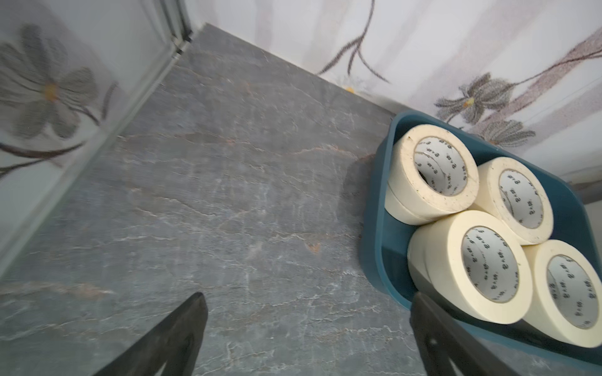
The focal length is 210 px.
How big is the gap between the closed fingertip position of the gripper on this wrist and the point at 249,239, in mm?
181

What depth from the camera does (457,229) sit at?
9.76 inches

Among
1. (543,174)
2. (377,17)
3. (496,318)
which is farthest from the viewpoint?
(543,174)

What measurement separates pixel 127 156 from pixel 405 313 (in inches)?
15.94

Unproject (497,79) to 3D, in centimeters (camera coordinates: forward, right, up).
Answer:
(31.0, 28.2, 14.8)

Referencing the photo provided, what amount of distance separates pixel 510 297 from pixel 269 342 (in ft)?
0.897

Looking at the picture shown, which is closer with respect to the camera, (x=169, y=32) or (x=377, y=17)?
(x=377, y=17)

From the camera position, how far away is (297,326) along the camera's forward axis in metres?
0.244

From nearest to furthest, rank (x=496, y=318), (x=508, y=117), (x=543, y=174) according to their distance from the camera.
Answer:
(x=496, y=318), (x=543, y=174), (x=508, y=117)

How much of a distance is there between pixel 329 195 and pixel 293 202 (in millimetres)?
56

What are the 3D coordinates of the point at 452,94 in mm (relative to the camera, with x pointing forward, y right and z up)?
(345, 239, 141)

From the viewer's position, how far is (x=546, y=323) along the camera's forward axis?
23.8 centimetres

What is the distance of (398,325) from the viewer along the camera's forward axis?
273mm

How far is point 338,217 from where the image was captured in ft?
0.991

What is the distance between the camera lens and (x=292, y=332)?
9.47 inches

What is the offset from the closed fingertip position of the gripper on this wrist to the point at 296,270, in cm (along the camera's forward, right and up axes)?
(16.8, -1.3, -4.9)

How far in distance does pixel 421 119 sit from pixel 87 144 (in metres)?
0.465

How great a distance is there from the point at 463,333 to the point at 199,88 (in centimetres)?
37.5

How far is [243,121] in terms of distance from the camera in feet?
1.035

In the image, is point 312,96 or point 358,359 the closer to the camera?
point 358,359

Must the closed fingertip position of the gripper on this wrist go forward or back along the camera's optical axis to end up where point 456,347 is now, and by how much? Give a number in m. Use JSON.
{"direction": "back", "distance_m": 0.032}

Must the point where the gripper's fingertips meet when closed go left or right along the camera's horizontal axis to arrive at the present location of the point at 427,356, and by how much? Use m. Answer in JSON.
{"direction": "right", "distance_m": 0.046}

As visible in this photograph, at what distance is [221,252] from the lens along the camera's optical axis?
0.818ft

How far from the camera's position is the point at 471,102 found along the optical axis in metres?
0.348

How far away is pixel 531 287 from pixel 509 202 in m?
0.120

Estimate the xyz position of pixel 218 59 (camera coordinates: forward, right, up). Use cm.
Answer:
(34.3, -14.3, 19.3)

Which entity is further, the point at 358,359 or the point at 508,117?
the point at 508,117
